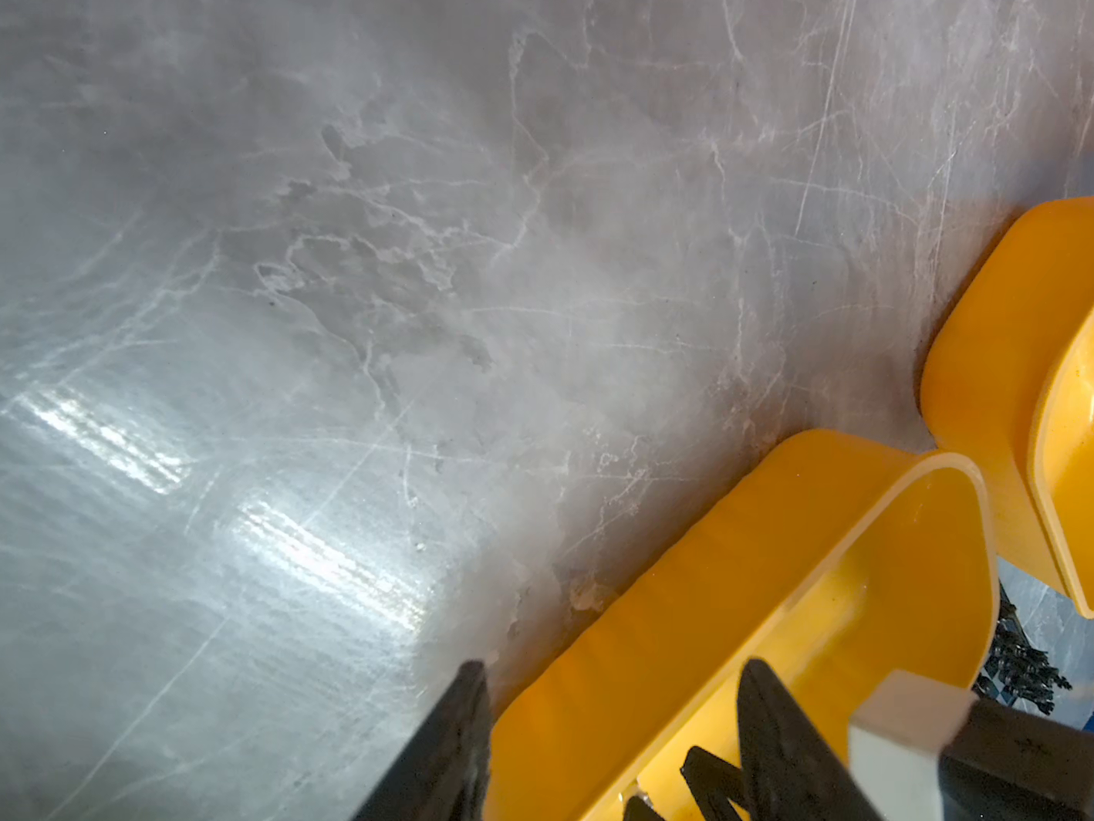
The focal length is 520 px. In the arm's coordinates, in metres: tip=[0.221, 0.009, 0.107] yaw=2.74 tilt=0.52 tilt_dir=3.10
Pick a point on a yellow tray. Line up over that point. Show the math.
Yellow tray: at (879, 579)
Going straight down, the gripper lands at: (473, 476)
Error right in the image ~ 0.220 m
Error up in the image ~ -0.104 m
Image right, in the arm's axes = (cos(yaw), sin(yaw)) = (cos(2.74), sin(2.74)) = (-0.920, 0.391)
Image up, in the arm's axes = (-sin(yaw), cos(yaw)) = (-0.391, -0.920)
Move = error right * image right + error up * image up = 0.220 * (-0.920, 0.391) + (-0.104) * (-0.391, -0.920) = (-0.162, 0.182) m
New position = tip + move = (0.221, 0.009) + (-0.162, 0.182) = (0.059, 0.191) m
Distance to move = sqrt((-0.162)**2 + 0.182**2) = 0.244 m
Lined up before the move (within 0.02 m)? 0.244 >= 0.02, so no
